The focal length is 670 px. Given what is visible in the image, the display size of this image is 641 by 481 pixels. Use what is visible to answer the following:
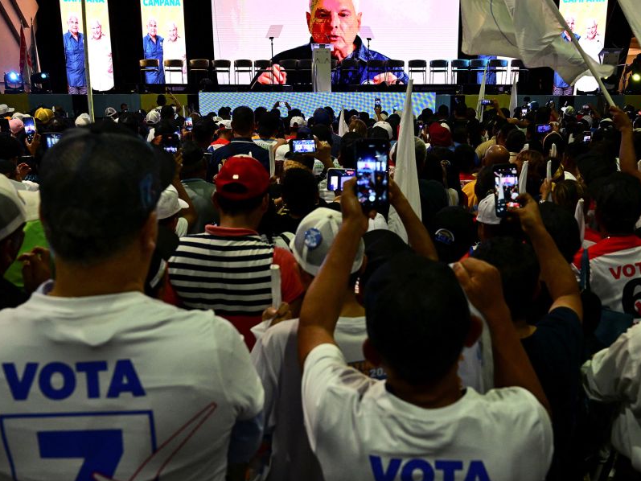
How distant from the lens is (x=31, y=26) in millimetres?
19967

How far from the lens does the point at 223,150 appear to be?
5078 millimetres

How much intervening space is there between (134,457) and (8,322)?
34 centimetres

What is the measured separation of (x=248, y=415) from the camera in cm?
139

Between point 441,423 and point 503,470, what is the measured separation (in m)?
0.15

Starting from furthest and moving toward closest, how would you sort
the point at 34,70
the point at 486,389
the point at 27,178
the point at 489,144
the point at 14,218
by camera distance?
the point at 34,70 → the point at 489,144 → the point at 27,178 → the point at 14,218 → the point at 486,389

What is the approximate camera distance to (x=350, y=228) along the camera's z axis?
157 cm

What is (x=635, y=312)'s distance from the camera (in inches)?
102

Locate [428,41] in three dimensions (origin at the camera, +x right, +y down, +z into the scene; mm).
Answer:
(3106, -5733, 19131)

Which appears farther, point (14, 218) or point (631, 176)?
point (631, 176)

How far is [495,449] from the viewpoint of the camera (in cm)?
124

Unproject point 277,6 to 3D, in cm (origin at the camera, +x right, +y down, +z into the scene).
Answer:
(-122, -677, 1935)

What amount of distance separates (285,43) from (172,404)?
19346 mm

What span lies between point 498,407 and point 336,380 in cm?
31

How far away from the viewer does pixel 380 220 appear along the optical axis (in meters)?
3.07

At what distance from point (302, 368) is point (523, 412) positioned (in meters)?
0.48

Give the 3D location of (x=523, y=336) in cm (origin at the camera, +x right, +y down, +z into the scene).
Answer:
(54, 26, 177)

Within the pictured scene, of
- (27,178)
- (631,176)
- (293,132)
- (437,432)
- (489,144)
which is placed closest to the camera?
(437,432)

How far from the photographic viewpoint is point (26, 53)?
62.1 feet

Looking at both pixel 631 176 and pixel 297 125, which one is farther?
pixel 297 125

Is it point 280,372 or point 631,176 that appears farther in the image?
point 631,176

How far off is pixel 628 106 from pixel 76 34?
15085mm

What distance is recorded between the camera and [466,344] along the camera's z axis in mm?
1328
